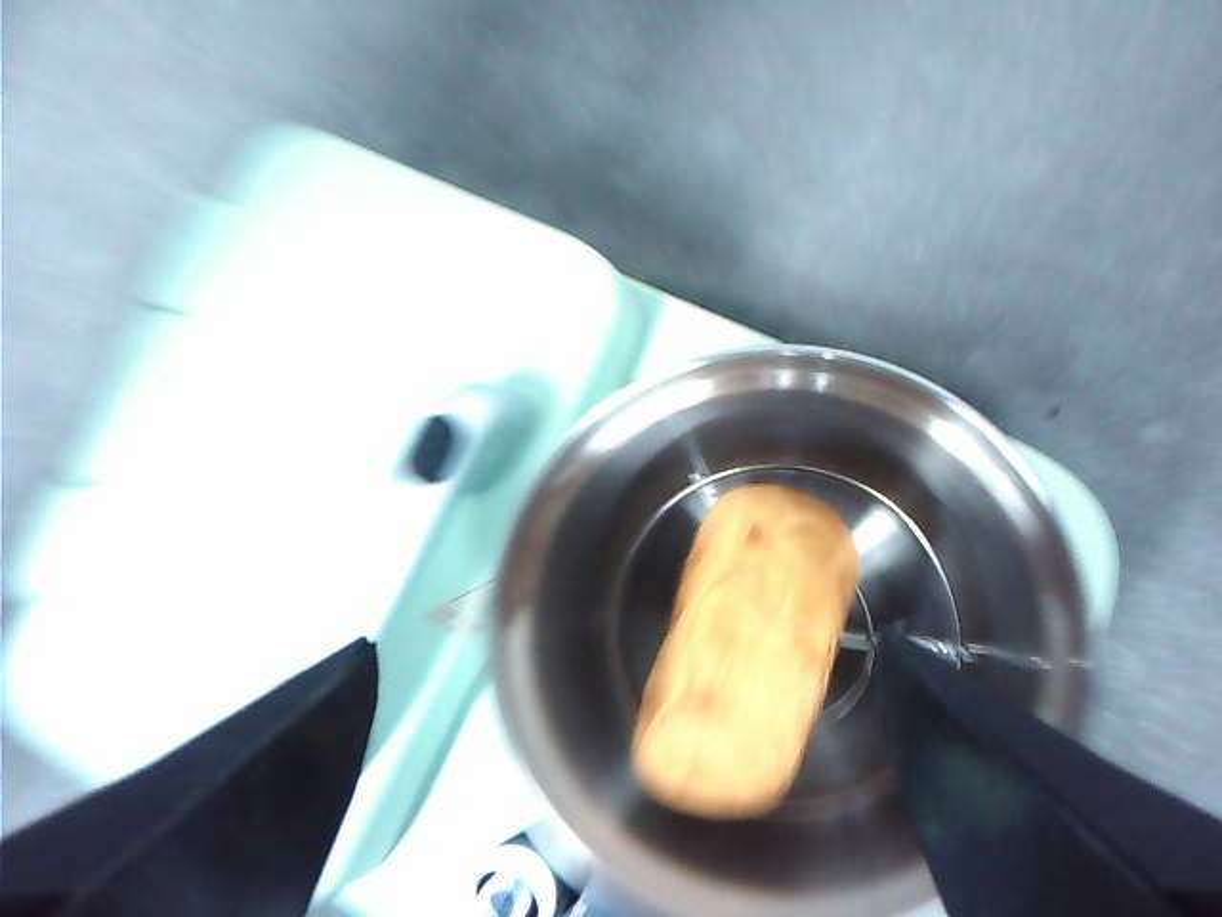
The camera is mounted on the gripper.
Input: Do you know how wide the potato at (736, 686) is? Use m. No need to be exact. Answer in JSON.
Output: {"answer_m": 0.04}
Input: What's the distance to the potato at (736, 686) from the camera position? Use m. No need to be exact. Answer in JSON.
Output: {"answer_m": 0.22}
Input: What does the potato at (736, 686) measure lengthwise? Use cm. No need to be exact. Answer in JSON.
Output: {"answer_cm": 9}
